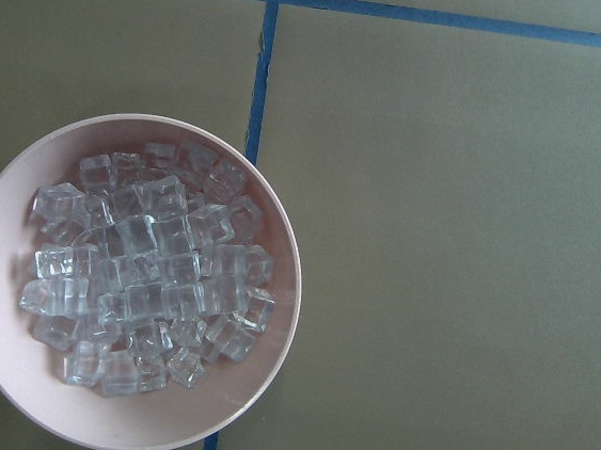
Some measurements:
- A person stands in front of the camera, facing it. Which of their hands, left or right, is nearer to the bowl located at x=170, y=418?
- Right
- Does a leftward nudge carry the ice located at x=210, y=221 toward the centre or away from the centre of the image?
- Away from the centre
